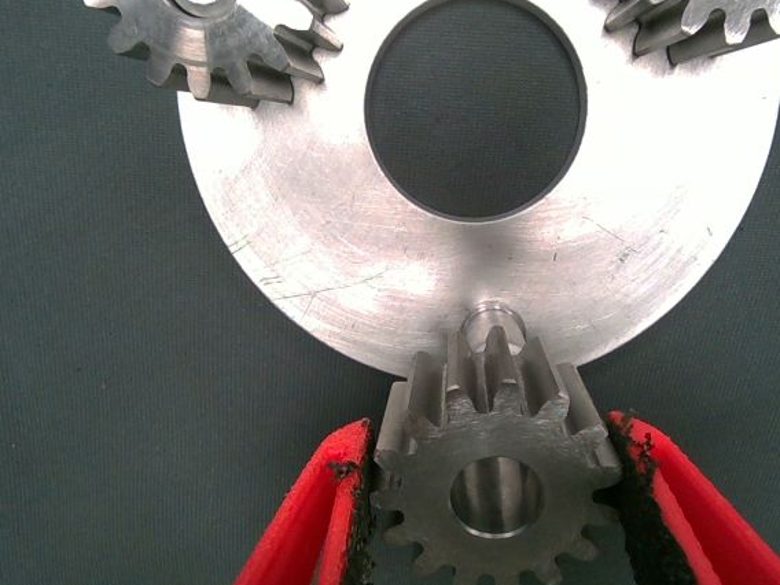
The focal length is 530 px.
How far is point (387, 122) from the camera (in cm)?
12.6
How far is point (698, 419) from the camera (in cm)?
14.9
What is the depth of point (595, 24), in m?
0.11
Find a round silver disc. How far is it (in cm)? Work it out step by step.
Position in the image: (376, 273)
Edges: (194, 171), (761, 171)
Apparent size = 761 - 194 = 567 px
Physical size ~ 13.4 cm
Distance from the camera = focal length * physical size / apparent size = 530 * 13.4 / 567 = 12.5 cm
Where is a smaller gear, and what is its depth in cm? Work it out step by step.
Position in the image: (227, 36)
Edges: (110, 37), (335, 37)
Apparent size = 335 - 110 = 225 px
Physical size ~ 3.9 cm
Distance from the camera = focal length * physical size / apparent size = 530 * 3.9 / 225 = 9.2 cm
